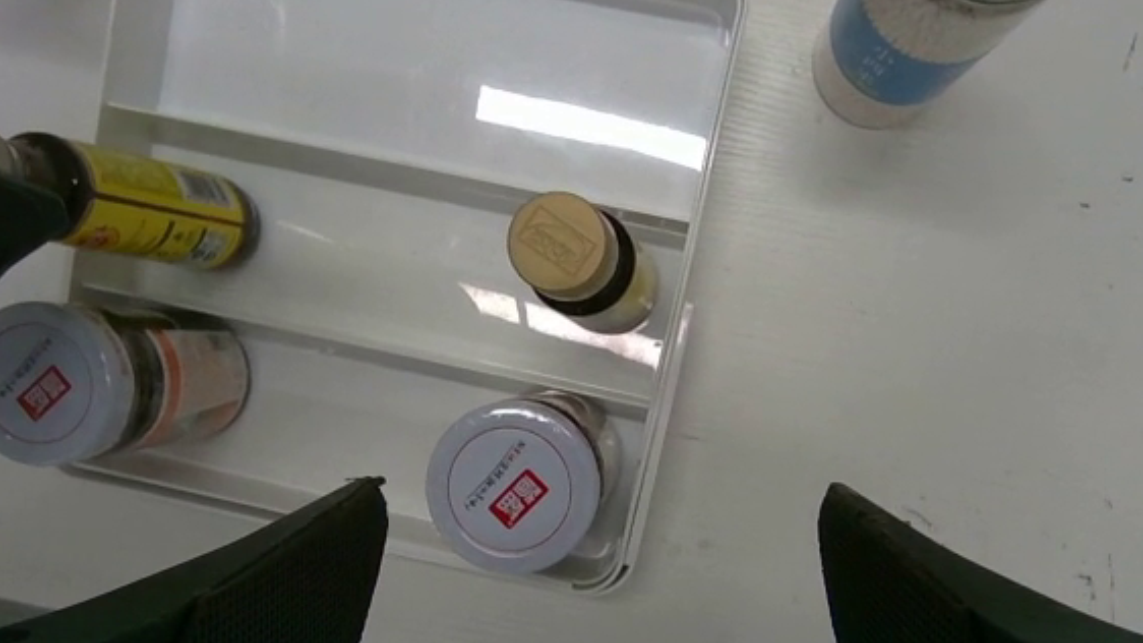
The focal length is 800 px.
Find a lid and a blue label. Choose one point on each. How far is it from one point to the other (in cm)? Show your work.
Lid: pixel (513, 481), depth ≈ 28.0 cm
Blue label: pixel (883, 72), depth ≈ 29.6 cm
Difference in the image plane ≈ 20.3 cm
Depth difference = 29.6 − 28.0 = 1.6 cm
Straight-line distance = √(difference in the image plane² + depth difference²) = √(20.3² + 1.6²) = 20.4 cm
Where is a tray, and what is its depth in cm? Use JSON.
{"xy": [399, 74], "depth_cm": 36.7}
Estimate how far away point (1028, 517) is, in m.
0.38
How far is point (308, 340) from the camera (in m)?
0.38
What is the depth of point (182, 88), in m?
0.37
